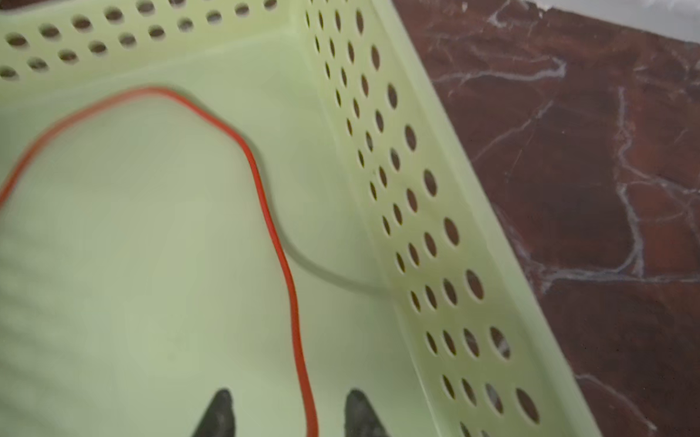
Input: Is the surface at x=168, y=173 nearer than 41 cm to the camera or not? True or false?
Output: True.
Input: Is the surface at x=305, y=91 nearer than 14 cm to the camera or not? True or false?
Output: False.
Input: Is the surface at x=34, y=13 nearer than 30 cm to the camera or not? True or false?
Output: True.
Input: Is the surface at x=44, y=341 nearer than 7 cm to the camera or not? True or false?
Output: False.
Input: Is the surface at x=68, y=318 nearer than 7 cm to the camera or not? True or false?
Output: False.
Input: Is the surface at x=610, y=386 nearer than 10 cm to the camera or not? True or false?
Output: False.
